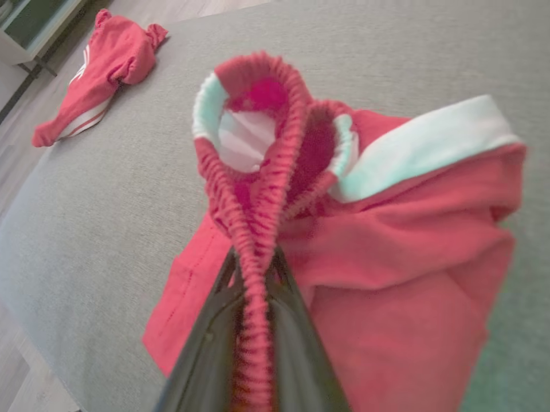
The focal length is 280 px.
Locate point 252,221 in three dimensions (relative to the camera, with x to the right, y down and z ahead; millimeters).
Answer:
(-7, 5, 90)

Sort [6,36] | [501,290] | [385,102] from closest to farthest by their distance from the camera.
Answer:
[501,290], [385,102], [6,36]

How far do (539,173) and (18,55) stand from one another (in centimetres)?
234.9

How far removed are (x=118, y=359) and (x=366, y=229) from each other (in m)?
0.21

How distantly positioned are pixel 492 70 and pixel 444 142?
0.12 m

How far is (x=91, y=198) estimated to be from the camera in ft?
0.96

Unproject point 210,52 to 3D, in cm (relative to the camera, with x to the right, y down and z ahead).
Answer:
(-7.5, -17.7, 33.3)

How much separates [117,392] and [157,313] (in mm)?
85

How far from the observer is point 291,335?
0.07m

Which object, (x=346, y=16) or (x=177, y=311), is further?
(x=346, y=16)

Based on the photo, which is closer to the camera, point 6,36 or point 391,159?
point 391,159

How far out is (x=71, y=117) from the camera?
351mm

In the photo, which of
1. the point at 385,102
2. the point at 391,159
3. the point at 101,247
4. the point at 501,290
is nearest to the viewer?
the point at 391,159

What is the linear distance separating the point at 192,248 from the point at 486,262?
163mm

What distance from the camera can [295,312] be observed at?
7.0cm

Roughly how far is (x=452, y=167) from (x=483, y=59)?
0.13 meters

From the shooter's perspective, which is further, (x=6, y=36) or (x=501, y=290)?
(x=6, y=36)

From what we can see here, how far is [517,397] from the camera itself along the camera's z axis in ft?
0.37

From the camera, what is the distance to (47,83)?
1687mm

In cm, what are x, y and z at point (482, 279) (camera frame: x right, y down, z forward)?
(8.4, 3.0, 11.8)

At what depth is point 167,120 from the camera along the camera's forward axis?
296 mm

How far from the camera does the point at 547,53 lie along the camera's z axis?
0.18 m

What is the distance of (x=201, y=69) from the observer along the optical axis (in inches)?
12.55
